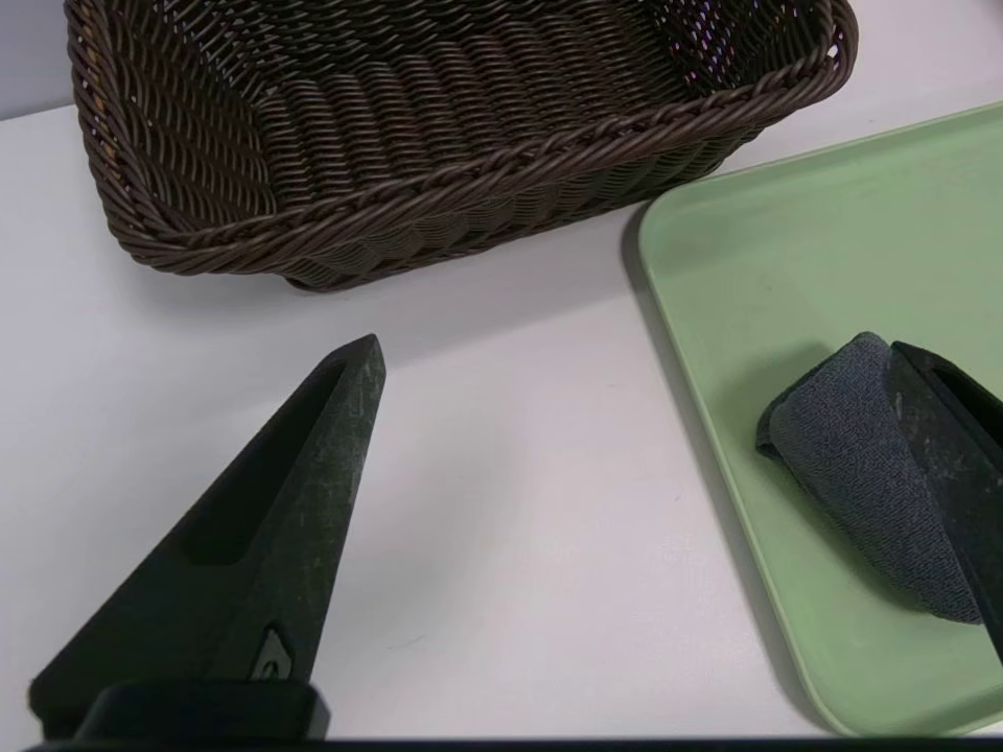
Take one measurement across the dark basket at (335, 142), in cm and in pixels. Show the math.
Real span: about 26.2 cm
Opposite edges: (85, 145), (741, 145)
Span in the image = 741 - 85 = 656 px
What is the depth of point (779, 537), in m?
0.29
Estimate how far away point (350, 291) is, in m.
0.34
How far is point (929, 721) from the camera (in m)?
0.27
